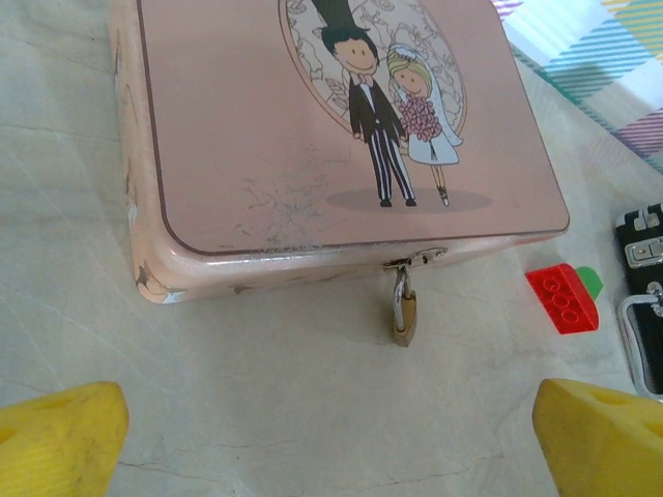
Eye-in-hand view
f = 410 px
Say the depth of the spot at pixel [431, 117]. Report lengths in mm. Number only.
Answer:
211
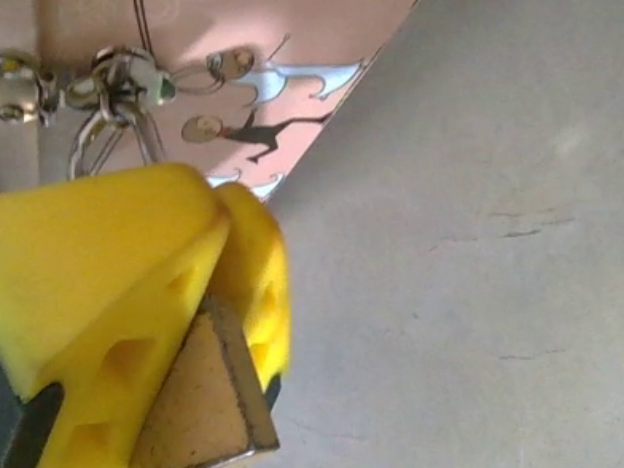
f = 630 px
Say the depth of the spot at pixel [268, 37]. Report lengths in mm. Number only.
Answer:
125
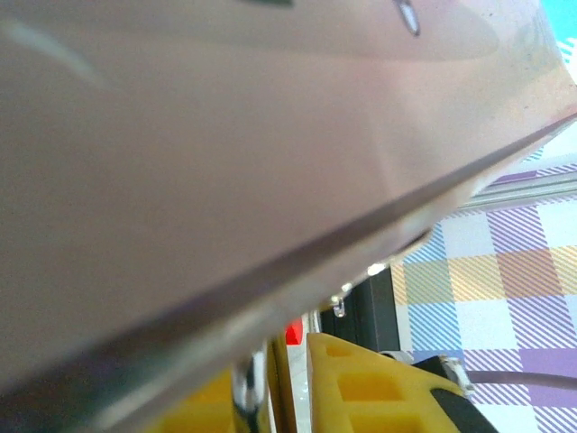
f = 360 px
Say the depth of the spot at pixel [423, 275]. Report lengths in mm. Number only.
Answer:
728
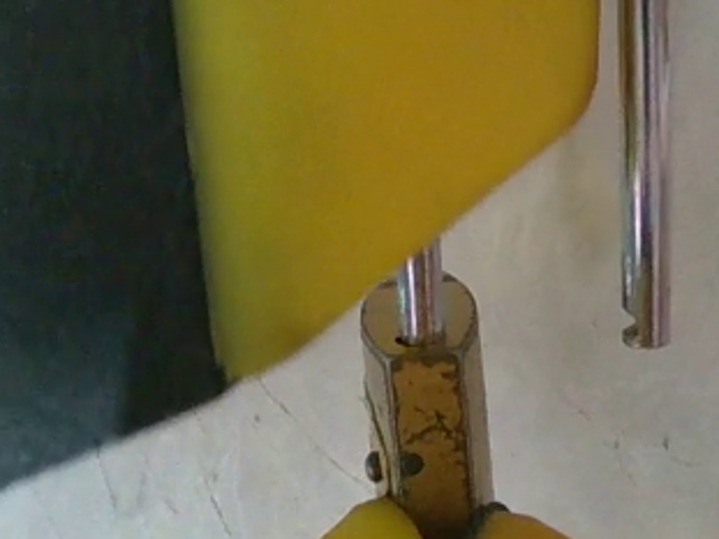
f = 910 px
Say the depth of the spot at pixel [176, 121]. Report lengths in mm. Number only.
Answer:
50
